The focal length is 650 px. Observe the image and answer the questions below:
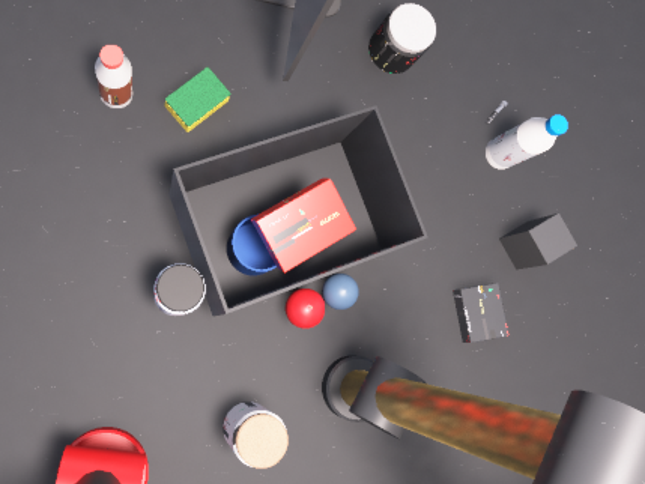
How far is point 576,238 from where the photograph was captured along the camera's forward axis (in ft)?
3.843

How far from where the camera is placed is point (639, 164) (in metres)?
1.228

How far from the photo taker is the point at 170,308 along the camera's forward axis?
844 mm

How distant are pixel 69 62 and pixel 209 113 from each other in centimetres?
22.9

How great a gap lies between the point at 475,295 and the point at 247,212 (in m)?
0.395

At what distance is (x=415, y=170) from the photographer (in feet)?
3.632

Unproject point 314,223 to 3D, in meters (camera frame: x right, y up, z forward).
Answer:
(-0.011, 0.026, 0.888)

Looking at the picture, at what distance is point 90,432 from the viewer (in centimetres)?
89.2

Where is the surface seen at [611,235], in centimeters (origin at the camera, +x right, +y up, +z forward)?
(51.5, 1.3, 119.1)

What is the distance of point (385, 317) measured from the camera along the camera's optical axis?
105.8 centimetres

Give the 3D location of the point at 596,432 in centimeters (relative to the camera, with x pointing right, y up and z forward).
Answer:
(19.4, -13.5, 47.8)

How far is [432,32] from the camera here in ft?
3.411

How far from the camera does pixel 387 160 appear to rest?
0.935m

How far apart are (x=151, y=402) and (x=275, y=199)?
0.363 m

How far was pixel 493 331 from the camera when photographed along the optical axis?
1073 millimetres
